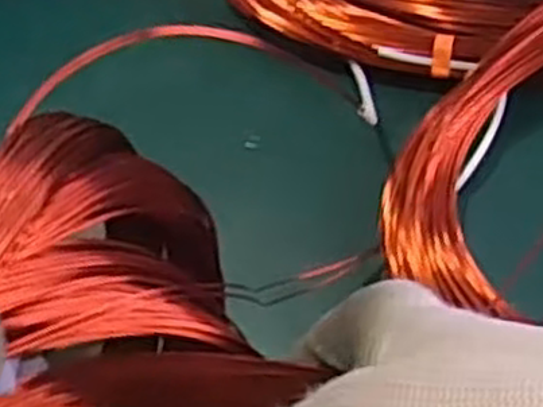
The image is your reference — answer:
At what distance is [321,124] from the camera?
0.349 m

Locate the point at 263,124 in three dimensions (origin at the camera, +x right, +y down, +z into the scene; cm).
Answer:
(-0.3, -2.8, 35.4)

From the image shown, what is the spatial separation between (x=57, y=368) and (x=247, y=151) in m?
0.155

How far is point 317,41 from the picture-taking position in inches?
14.27

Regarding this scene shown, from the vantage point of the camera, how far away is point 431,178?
1.029ft

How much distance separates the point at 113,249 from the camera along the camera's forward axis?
214mm

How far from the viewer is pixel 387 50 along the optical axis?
35.5 centimetres

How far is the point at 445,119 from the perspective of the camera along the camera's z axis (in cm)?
32.0

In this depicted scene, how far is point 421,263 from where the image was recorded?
0.986 feet

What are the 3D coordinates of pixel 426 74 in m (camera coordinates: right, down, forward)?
(0.055, -0.046, 0.348)

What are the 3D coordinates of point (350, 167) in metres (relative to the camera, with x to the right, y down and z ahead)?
(0.028, -0.013, 0.346)

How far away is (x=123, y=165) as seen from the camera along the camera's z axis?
212 mm

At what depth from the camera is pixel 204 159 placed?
35.7 cm
